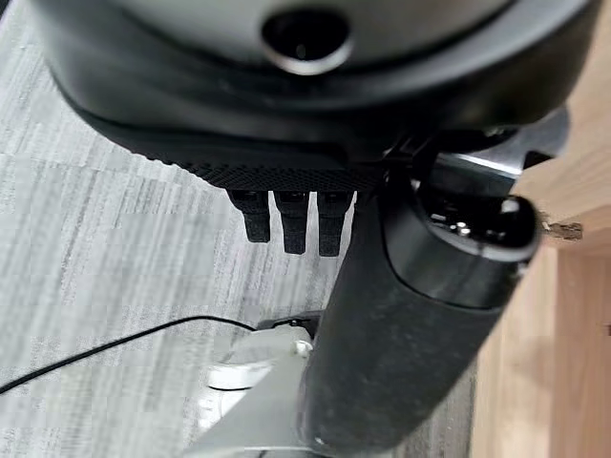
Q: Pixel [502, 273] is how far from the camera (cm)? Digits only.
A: 4.9
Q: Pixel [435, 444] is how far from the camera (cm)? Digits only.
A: 54.4
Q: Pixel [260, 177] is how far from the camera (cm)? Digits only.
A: 8.4
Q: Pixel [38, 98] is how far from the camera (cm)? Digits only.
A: 61.1
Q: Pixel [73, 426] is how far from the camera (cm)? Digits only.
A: 51.5
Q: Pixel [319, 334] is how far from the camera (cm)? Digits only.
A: 8.0
